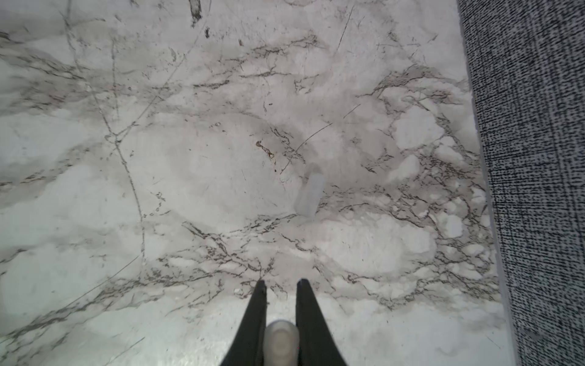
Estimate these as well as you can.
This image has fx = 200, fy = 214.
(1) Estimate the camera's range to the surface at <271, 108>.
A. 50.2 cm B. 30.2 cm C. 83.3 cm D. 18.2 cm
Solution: D
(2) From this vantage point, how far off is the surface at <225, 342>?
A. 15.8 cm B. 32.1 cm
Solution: A
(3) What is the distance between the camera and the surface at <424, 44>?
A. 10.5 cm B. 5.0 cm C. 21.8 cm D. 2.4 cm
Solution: C
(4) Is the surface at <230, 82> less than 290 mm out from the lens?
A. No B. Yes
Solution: B
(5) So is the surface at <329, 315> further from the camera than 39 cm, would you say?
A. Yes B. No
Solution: B
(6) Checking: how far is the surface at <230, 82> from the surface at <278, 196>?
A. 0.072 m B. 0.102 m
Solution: B
